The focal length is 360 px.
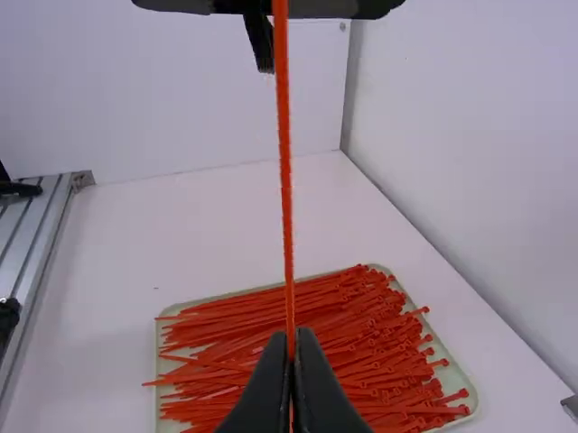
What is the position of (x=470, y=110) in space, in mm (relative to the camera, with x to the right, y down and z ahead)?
(283, -174, 553)

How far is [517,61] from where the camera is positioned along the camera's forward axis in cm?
46.6

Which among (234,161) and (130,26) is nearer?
(130,26)

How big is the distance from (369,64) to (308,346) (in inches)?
33.16

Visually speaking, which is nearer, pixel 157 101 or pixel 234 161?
pixel 157 101

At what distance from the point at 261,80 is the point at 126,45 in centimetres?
27.8

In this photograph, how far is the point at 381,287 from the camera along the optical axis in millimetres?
558

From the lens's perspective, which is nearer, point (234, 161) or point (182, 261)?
point (182, 261)

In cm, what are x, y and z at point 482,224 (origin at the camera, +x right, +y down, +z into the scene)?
(30.9, 0.6, 56.4)

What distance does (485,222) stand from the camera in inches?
22.03

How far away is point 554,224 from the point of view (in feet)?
1.483

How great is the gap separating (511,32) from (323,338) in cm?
48.1

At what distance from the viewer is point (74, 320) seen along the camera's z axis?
0.513m

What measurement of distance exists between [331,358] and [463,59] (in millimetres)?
493

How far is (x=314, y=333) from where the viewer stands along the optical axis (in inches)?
19.28

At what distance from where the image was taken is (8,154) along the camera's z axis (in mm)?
724

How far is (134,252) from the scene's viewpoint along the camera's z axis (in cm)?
63.2
